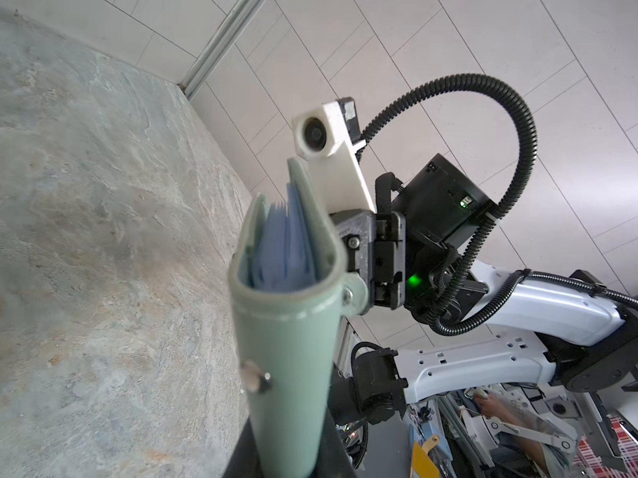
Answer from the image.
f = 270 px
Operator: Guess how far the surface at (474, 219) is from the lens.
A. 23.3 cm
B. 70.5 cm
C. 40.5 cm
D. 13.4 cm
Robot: A
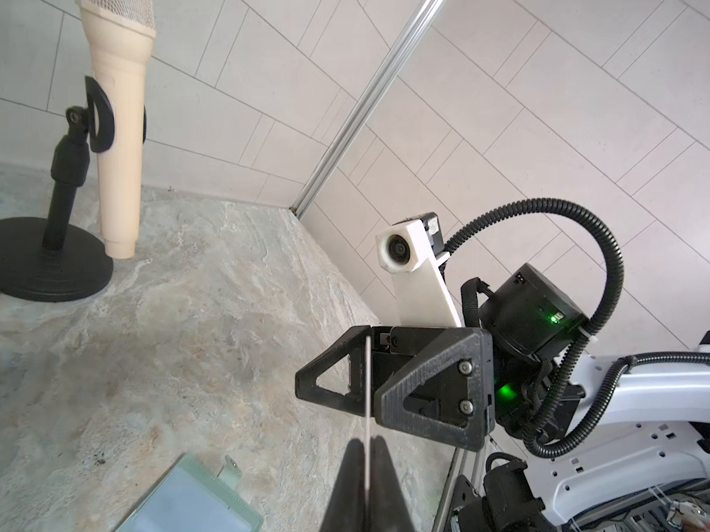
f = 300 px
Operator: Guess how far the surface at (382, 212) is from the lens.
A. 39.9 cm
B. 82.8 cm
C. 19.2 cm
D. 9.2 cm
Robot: B
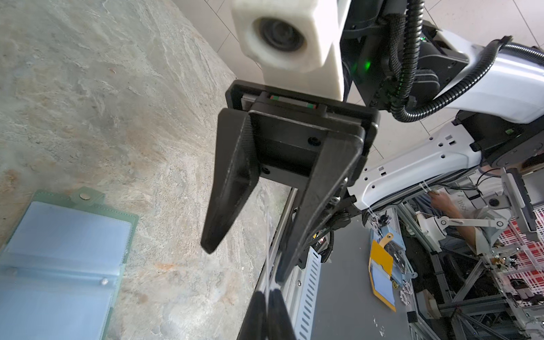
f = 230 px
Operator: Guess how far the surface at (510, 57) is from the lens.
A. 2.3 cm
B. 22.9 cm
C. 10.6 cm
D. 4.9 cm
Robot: B
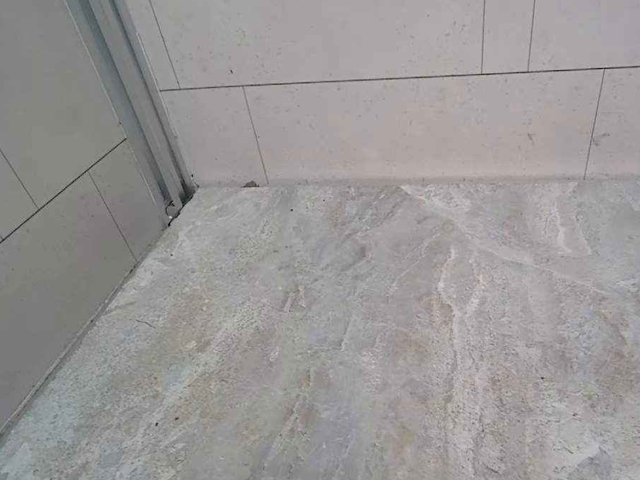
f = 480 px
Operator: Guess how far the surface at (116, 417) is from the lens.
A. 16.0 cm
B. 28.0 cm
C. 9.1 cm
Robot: B
